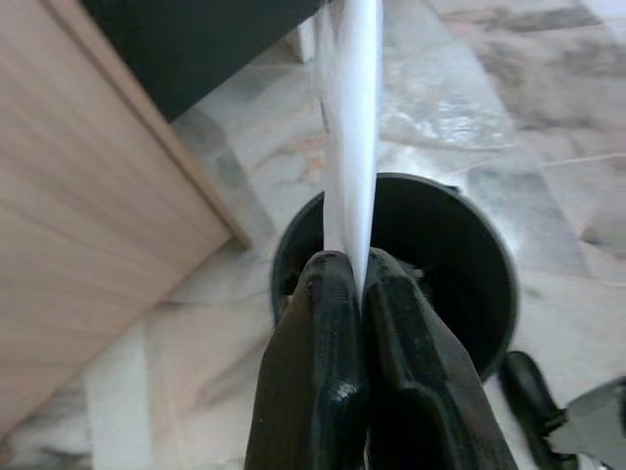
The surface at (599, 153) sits 80 centimeters from the camera.
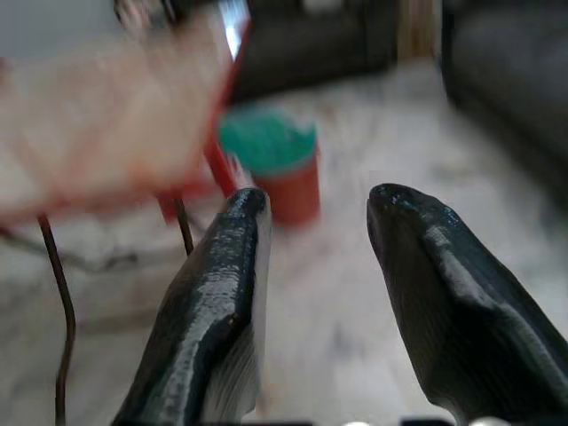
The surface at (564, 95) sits 82 centimeters from the camera.
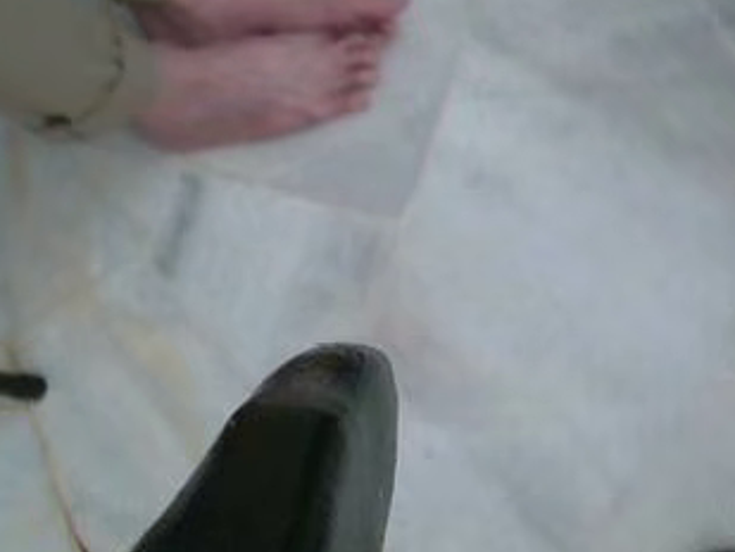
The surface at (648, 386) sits 69 centimeters from the camera.
